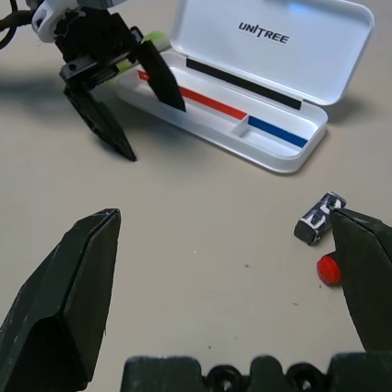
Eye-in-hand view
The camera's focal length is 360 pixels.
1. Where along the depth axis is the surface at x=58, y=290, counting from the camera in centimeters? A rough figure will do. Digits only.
8
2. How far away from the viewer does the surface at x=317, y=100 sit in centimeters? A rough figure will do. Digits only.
34
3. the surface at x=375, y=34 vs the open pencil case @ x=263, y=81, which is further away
surface at x=375, y=34
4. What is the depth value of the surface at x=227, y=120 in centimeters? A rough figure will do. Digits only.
33
